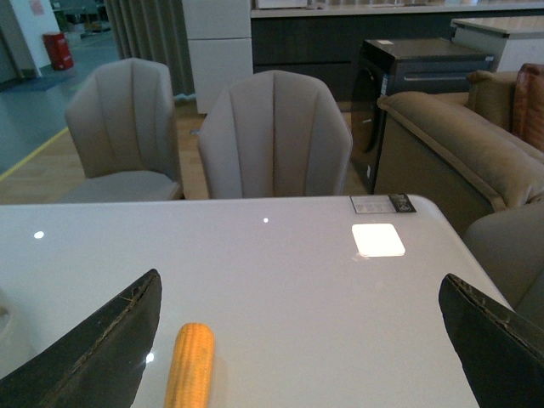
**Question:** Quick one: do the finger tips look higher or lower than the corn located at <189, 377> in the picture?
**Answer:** higher

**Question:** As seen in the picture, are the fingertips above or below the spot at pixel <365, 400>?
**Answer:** above

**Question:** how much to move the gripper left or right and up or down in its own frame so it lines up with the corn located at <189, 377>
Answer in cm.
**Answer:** left: 10.0 cm, down: 28.0 cm

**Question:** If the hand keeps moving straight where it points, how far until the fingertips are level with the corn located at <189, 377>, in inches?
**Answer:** 6.0 in

